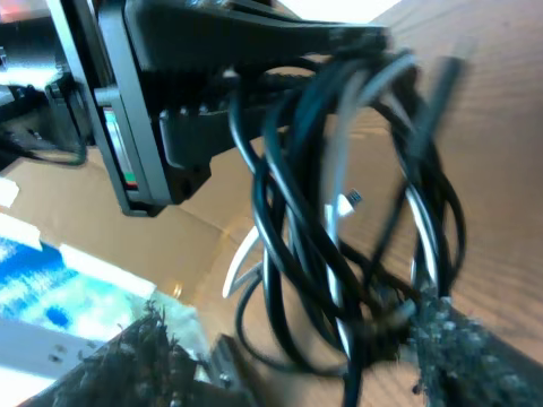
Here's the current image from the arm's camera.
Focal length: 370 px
The scene depth at the surface at x=198, y=249 is 96.9 cm.
Relative to the camera, the surface at x=16, y=83 sits at a depth of 12.7 cm.
The estimated depth of the surface at x=386, y=131 from the camera is 51.2 cm.
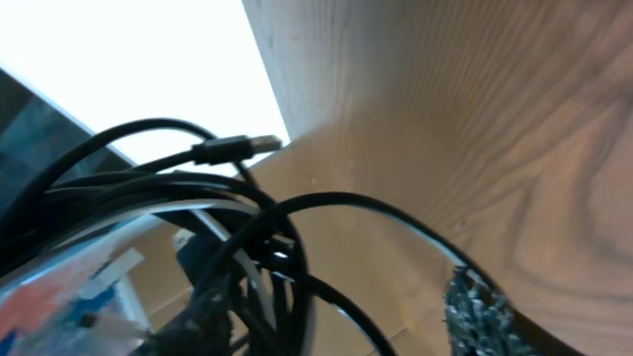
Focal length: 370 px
The scene depth at the surface at x=38, y=37 is 52.1 cm.
Relative to the camera, the surface at x=150, y=286 sits at a depth of 100.5 cm.
The estimated depth of the surface at x=564, y=338 from the camera is 25.5 cm.
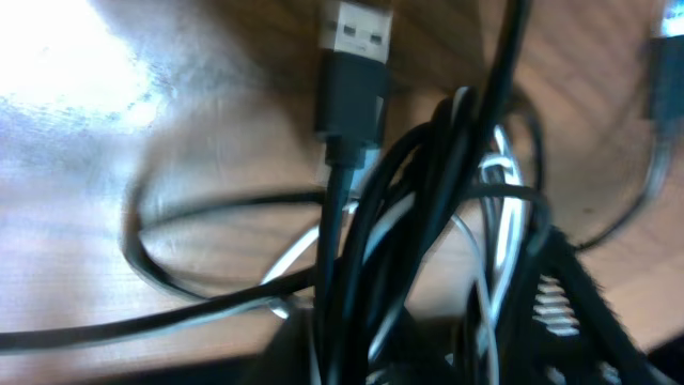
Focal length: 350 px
The scene depth at the surface at x=154, y=127 is 8.1 cm.
Relative to the camera, the surface at x=644, y=209 sits at a depth of 29.0 cm.
The estimated depth of the surface at x=360, y=239 from the camera is 8.1 cm.
